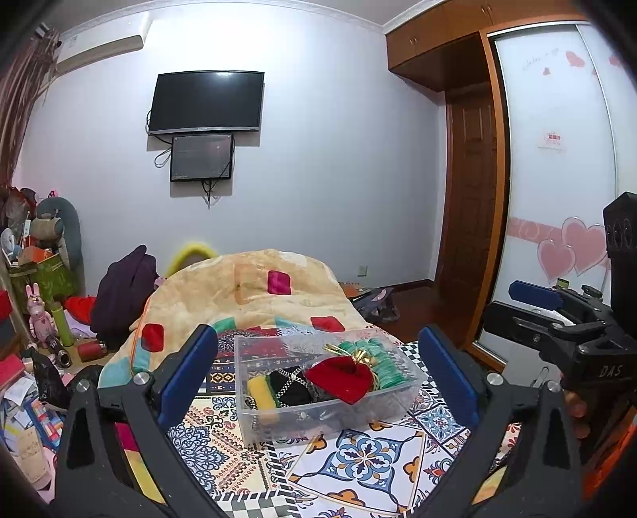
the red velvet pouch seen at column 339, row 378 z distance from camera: 28.4cm
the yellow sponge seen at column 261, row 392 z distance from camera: 26.5cm
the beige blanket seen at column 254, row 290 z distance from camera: 79.1cm
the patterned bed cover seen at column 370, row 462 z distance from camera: 22.0cm
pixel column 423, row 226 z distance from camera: 219.4cm
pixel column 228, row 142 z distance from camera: 130.9cm
